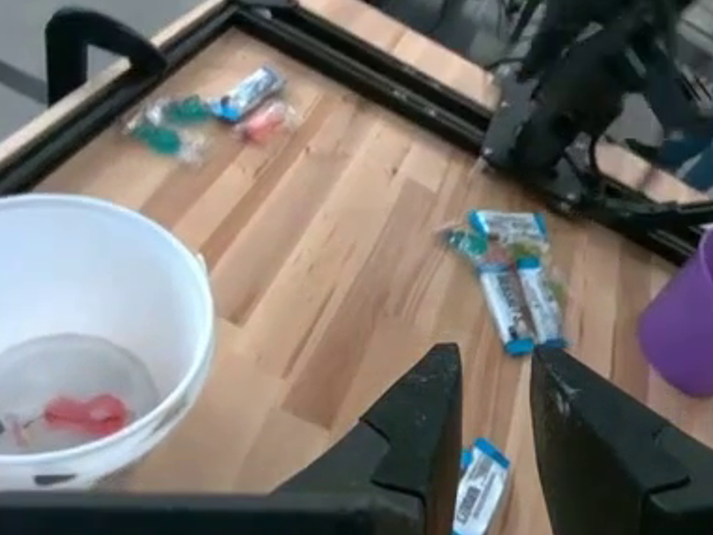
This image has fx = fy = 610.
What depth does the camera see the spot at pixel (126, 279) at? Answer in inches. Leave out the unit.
15.2
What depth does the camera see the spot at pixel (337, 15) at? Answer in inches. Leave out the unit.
30.3
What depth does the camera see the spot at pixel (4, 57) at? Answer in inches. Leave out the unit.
71.2
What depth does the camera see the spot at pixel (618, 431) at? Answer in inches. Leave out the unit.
2.7
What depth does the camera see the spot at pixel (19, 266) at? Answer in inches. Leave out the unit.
14.5
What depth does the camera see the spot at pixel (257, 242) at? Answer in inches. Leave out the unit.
20.5
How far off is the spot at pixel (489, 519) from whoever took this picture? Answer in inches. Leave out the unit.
16.2
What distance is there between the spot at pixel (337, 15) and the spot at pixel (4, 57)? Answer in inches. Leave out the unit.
55.9
